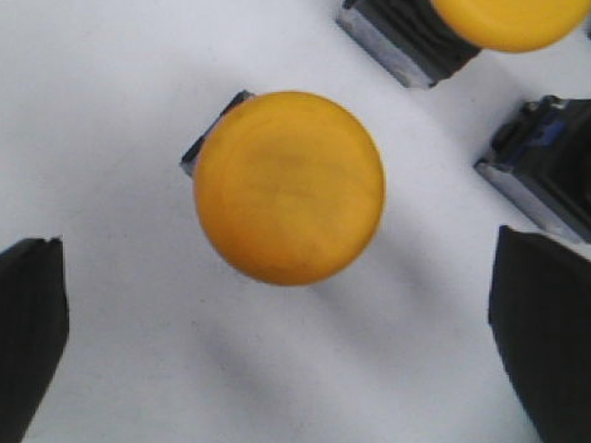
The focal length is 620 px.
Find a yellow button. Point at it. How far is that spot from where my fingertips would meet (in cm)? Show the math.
Where the fingertips would meet: pixel (276, 313), depth ~ 11.6 cm
Yellow button: pixel (287, 171), depth ~ 12.0 cm
Ahead = object depth - fingertip depth = 12.0 - 11.6 = 0.4 cm
Right of the fingertips ~ 0.2 cm
Down from the fingertips ~ -2.6 cm
Distance = sqrt(ahead**2 + right**2 + down**2) = sqrt(0.4**2 + 0.2**2 + (-2.6)**2) = 2.6 cm
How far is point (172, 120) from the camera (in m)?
0.191
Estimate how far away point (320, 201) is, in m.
0.120
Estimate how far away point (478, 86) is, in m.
0.205
